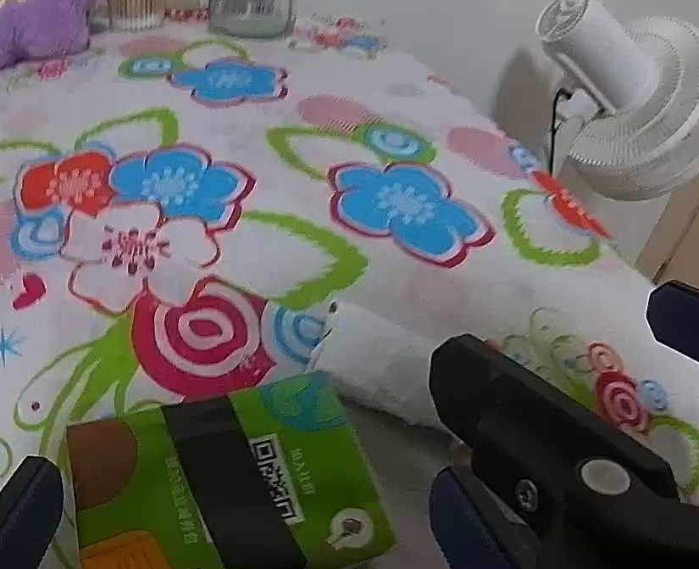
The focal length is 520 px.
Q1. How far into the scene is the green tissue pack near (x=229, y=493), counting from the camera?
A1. Around 11.2 cm.

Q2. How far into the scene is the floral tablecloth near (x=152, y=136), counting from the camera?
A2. Around 26.8 cm.

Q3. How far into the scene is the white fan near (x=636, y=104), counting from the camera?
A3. Around 57.4 cm.

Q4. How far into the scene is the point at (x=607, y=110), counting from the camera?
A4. Around 60.7 cm.

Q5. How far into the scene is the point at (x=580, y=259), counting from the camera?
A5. Around 25.3 cm.

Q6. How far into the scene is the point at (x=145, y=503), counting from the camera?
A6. Around 10.5 cm.

